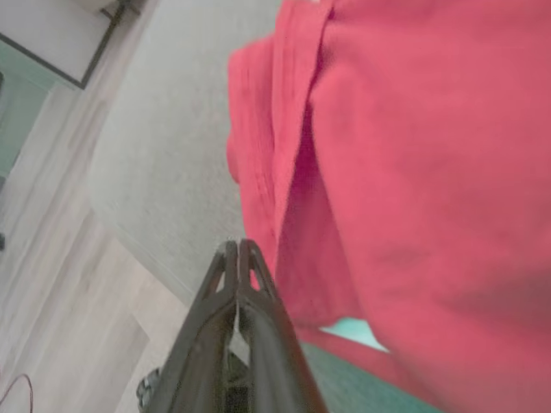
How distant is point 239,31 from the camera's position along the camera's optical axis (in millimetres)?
235

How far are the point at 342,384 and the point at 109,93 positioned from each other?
1.86 meters

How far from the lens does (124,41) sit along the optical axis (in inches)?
67.05

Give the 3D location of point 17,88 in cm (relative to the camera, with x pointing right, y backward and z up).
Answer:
(-201.6, -227.9, 93.9)

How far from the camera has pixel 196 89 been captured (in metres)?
0.25

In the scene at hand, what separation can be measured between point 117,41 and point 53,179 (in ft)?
2.94

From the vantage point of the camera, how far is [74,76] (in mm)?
1810

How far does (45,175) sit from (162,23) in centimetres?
203.4

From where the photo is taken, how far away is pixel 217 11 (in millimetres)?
270

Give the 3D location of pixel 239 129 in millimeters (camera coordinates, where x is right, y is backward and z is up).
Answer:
(-17, -144, 35)

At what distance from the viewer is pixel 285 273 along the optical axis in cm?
12.0

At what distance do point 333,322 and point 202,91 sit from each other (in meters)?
0.20

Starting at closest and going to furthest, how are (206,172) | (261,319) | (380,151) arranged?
(261,319) → (380,151) → (206,172)

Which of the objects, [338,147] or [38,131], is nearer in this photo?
[338,147]

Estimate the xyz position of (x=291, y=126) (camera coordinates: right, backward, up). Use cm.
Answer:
(0.5, -12.2, 3.0)

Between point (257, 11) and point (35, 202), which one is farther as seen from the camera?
point (35, 202)

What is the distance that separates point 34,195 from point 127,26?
1.21 meters

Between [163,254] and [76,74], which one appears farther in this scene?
[76,74]

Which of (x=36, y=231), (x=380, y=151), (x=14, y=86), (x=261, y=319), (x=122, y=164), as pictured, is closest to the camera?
(x=261, y=319)

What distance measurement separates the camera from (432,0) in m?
0.12

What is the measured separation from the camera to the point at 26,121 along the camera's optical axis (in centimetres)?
239.0

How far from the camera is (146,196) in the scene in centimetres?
27.4

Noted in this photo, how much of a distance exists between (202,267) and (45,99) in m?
3.04
